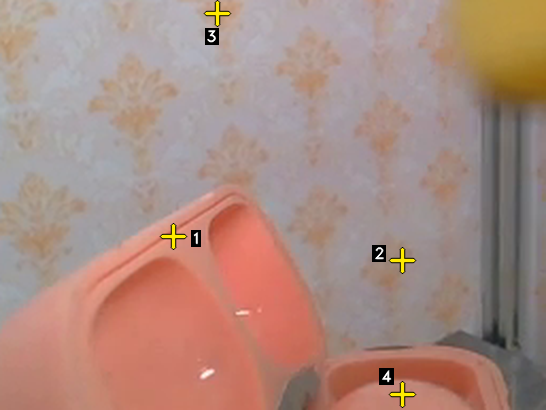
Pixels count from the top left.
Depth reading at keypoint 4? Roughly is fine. It's 66 mm away.
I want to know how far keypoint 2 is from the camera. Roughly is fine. I'd say 740 mm.
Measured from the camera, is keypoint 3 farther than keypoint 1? yes
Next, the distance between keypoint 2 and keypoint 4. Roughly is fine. It comes to 683 mm.
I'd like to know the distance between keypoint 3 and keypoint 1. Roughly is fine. Straight line: 520 mm.
